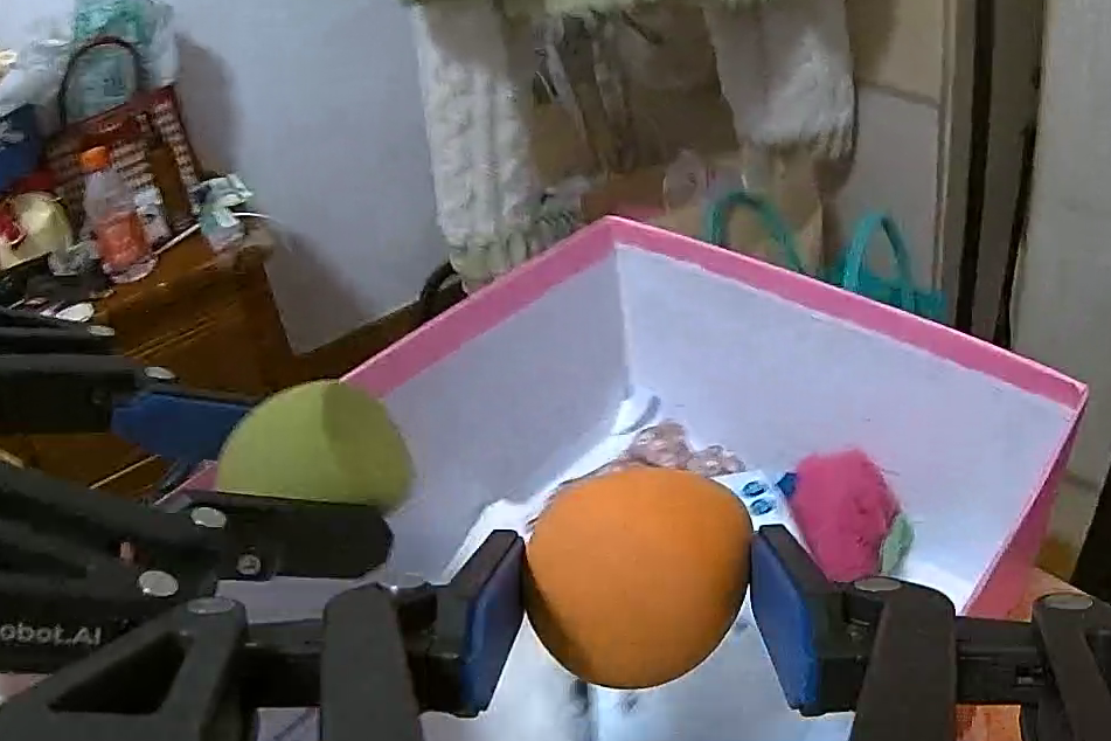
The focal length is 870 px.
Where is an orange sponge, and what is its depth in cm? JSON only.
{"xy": [634, 576], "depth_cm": 13.5}
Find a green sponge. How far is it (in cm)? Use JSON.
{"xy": [314, 443], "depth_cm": 19.4}
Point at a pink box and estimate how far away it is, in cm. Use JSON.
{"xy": [833, 313], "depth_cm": 30.1}
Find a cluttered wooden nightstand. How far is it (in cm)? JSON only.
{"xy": [62, 196], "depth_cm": 99.0}
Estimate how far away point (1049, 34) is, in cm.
79.7
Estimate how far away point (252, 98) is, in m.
1.266
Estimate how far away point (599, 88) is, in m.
1.447
